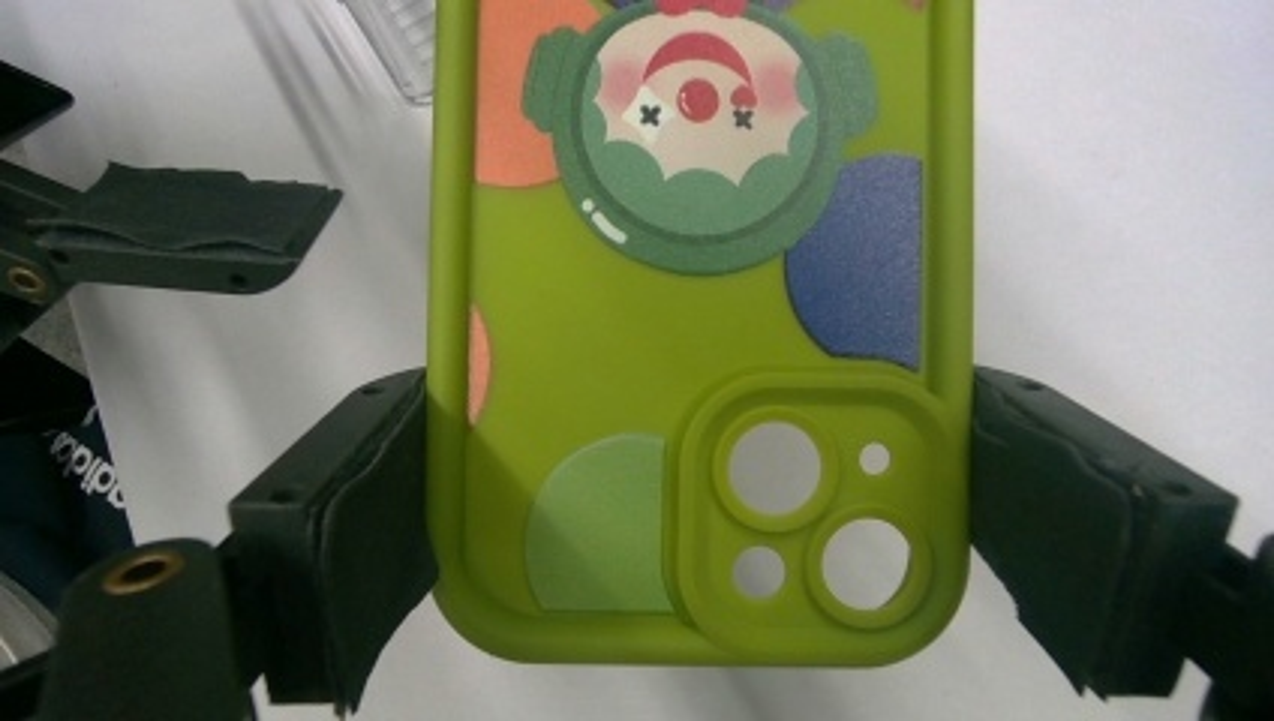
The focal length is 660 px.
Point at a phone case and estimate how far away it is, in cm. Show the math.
Position in the image: (701, 259)
Edge pixels: (431, 331), (969, 331)
Apparent size = 969 − 431 = 538 px
Physical size ≈ 6.7 cm
Depth = focal length × physical size / apparent size = 660 × 6.7 / 538 = 8.2 cm
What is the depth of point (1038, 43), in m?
0.21
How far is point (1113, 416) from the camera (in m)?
0.17
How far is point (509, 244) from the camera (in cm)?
8.2
